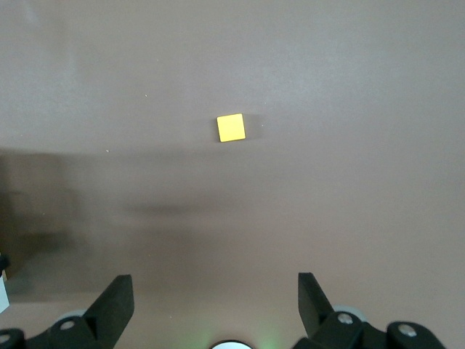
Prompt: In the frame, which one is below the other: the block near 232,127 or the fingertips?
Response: The fingertips appear below the block near 232,127 in the frame.

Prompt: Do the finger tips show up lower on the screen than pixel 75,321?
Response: No.

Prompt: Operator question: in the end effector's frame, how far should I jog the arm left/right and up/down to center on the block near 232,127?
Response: Move 10 millimetres right and 108 millimetres up.

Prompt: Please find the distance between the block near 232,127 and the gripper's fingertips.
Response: Distance is 427 millimetres.

